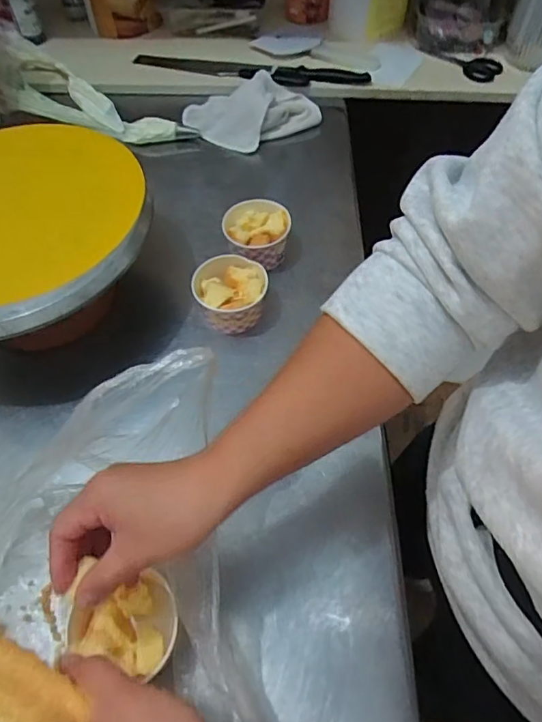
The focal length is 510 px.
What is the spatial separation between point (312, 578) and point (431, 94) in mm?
796

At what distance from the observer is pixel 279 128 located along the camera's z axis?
2.588 ft

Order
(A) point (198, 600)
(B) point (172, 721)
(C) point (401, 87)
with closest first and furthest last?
(B) point (172, 721), (A) point (198, 600), (C) point (401, 87)

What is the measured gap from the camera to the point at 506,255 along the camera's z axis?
26.1cm

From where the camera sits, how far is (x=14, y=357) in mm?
562

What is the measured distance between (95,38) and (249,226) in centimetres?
60.4

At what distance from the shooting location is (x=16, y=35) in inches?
32.41

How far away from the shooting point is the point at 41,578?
1.449 ft

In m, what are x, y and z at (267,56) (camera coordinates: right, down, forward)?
(-0.007, -0.540, 0.874)

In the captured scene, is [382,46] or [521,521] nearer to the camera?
[521,521]

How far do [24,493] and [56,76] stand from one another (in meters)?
0.779

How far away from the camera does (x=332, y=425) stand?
0.304 meters

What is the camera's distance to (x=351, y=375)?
303 millimetres

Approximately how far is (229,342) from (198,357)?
0.829 feet

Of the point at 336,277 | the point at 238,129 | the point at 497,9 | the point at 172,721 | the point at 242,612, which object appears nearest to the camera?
the point at 172,721

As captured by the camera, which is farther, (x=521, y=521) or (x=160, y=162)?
(x=160, y=162)

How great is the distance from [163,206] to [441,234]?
1.651 feet

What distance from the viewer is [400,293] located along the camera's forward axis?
0.967ft

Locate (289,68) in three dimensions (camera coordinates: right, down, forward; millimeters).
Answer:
(31, -506, 856)

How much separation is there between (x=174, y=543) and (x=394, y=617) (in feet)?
0.744

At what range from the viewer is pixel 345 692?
0.399 m

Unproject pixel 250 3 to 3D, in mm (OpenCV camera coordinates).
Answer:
(-39, -683, 935)
